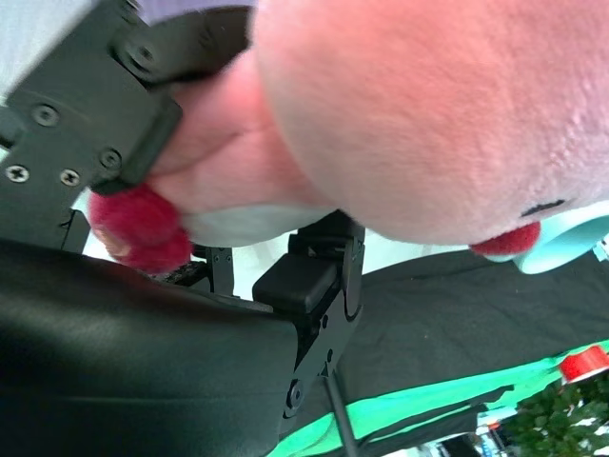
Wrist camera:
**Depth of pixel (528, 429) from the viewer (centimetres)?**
264.9 centimetres.

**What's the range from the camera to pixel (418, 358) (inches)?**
26.3 inches.

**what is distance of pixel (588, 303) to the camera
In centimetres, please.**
69.3 centimetres.

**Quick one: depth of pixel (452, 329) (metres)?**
0.688 metres.

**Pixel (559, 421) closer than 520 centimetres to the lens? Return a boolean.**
True

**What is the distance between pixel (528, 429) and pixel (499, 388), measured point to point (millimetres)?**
2471 millimetres.

